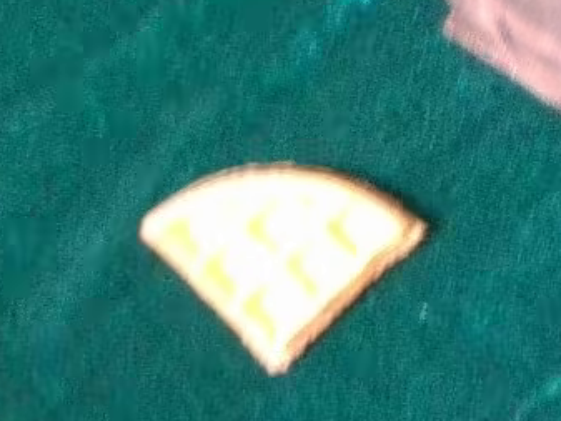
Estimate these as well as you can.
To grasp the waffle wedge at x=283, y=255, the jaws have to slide left.
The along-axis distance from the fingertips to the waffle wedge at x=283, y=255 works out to 26.1 centimetres.
